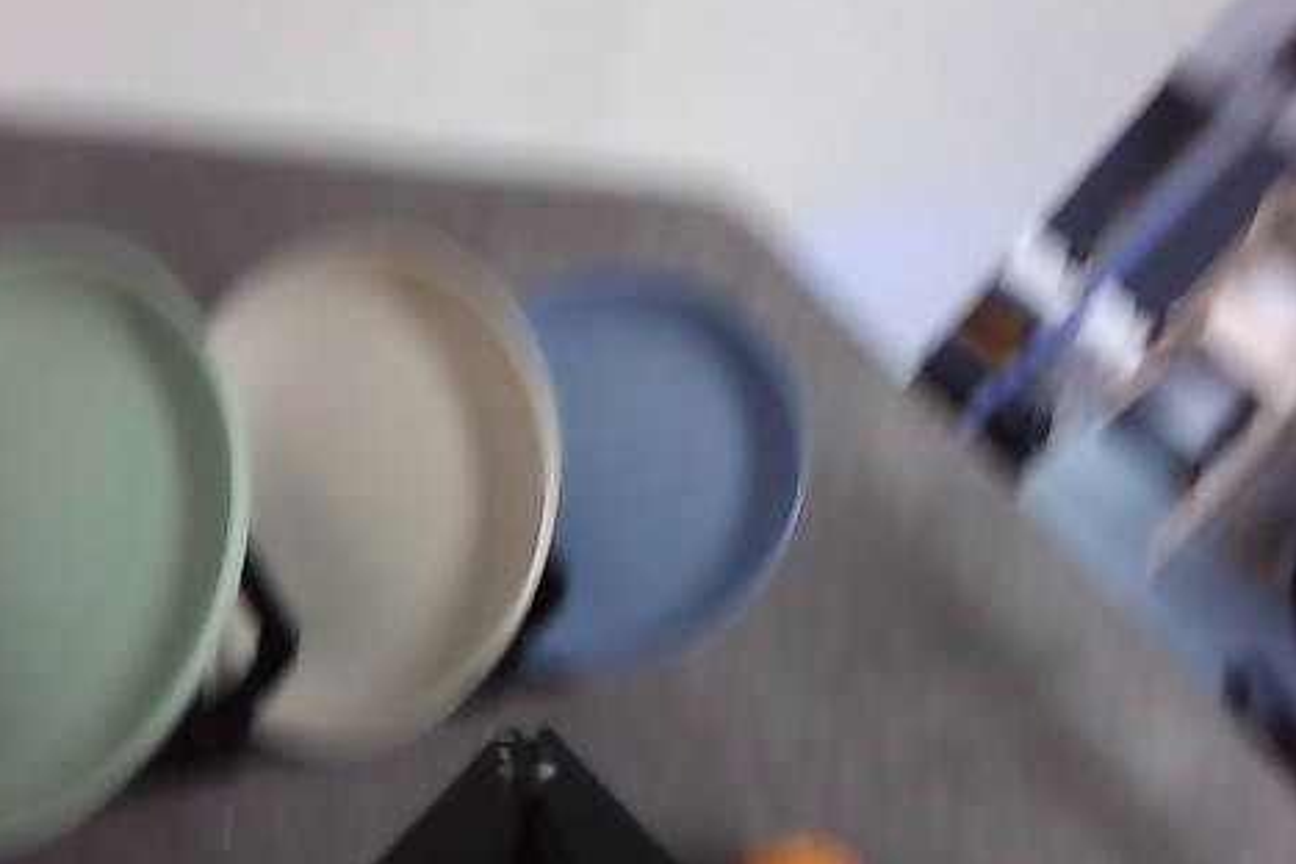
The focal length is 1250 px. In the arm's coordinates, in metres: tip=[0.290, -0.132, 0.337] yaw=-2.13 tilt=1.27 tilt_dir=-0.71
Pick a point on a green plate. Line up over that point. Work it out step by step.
Green plate: at (20, 461)
Going straight down, the gripper lands: below the picture
Gap right in the picture ~ -0.090 m
Gap up in the picture ~ 0.259 m
Picture right, in the arm's axes = (cos(yaw), sin(yaw)) = (cos(-2.13), sin(-2.13)) = (-0.531, -0.848)
Picture up, in the arm's axes = (-sin(yaw), cos(yaw)) = (0.848, -0.531)
Move = gap right * picture right + gap up * picture up = -0.090 * (-0.531, -0.848) + 0.259 * (0.848, -0.531) = (0.267, -0.061) m
New position = tip + move = (0.290, -0.132) + (0.267, -0.061) = (0.557, -0.193) m
Length of the move = sqrt(0.267**2 + (-0.061)**2) = 0.274 m
Lined up to begin with (within 0.02 m)? 0.274 >= 0.02, so no
